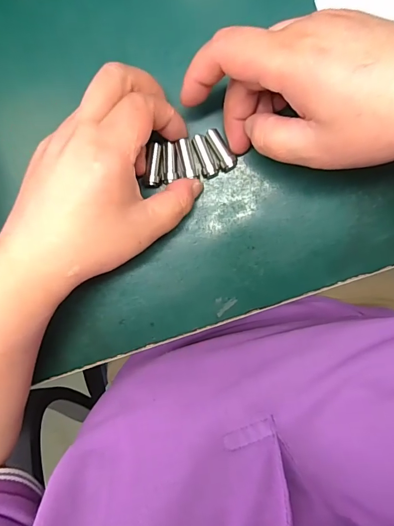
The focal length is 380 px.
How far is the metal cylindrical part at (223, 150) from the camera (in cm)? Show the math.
Edge pixels: (210, 129), (232, 170)
Physical span: about 3.0 cm
Span in pixels = sqrt((232 - 210)^2 + (170 - 129)^2) = 47 px
Depth = focal length * physical span / span in pixels = 380 * 3.0 / 47 = 24.3 cm
